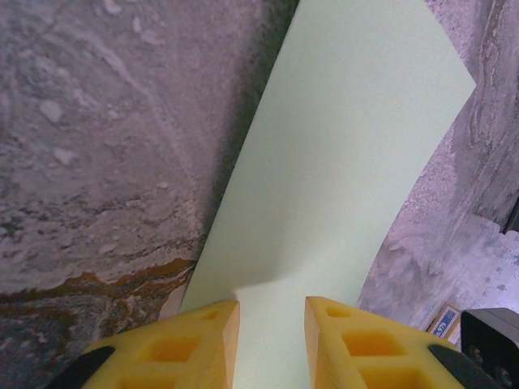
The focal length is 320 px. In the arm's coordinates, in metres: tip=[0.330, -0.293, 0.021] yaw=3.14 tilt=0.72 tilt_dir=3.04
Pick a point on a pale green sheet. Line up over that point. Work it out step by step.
Pale green sheet: pixel (370, 83)
Going straight down, the gripper lands at: (256, 303)
Offset right in the image ≈ 0.042 m
Offset up in the image ≈ 0.060 m
Image right, in the arm's axes = (cos(yaw), sin(yaw)) = (cos(3.14), sin(3.14)) = (-1.000, 0.002)
Image up, in the arm's axes = (-sin(yaw), cos(yaw)) = (-0.002, -1.000)
Move = offset right × image right + offset up × image up = 0.042 × (-1.000, 0.002) + 0.060 × (-0.002, -1.000) = (-0.042, -0.060) m
Target = tip + move = (0.330, -0.293) + (-0.042, -0.060) = (0.288, -0.353) m
Distance to move = √((-0.042)² + (-0.060)²) = 0.073 m
Lined up before the move (within 0.02 m)? 0.073 ≥ 0.02, so no
